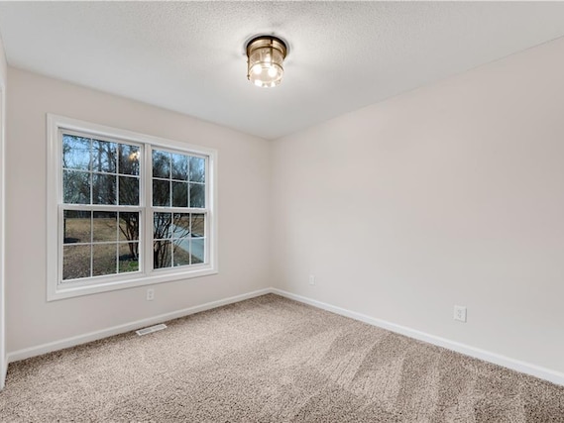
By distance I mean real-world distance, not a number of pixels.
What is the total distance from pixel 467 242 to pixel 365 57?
1.71 metres

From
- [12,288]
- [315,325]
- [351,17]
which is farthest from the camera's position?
[315,325]

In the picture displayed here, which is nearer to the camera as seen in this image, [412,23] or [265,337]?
[412,23]

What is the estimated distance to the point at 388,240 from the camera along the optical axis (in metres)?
2.94

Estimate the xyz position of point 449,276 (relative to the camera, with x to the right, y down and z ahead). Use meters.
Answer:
(1.44, 0.57, 2.54)

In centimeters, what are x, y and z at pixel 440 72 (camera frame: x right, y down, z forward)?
(133, -117, 246)

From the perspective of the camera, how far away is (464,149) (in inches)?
96.4

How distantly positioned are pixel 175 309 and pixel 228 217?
1.28 meters

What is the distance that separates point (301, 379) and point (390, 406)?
580mm

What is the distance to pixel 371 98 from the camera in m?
2.92

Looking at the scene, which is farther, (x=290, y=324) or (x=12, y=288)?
(x=290, y=324)

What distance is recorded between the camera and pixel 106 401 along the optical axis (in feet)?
5.69

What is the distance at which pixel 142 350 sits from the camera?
239 centimetres

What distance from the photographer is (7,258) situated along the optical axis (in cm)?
212

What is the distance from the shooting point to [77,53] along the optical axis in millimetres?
2045

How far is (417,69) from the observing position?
2.40 m

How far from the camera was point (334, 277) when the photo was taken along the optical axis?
11.3 feet

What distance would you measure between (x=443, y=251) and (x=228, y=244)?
95.4 inches

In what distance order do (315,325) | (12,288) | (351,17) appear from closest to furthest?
(351,17) < (12,288) < (315,325)

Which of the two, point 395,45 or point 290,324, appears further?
point 290,324

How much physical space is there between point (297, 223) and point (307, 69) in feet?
6.60

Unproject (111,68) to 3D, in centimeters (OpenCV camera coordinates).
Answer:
(-140, -117, 226)

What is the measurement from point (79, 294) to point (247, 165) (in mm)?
2432
